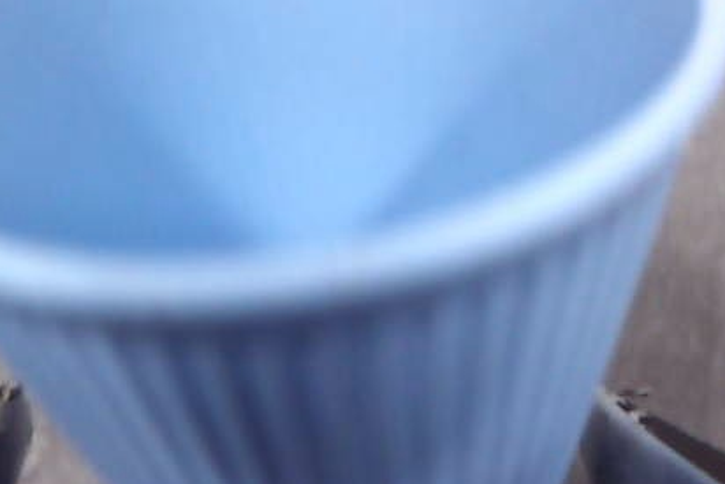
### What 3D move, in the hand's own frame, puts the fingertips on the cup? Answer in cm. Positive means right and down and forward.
(0, -4, 1)

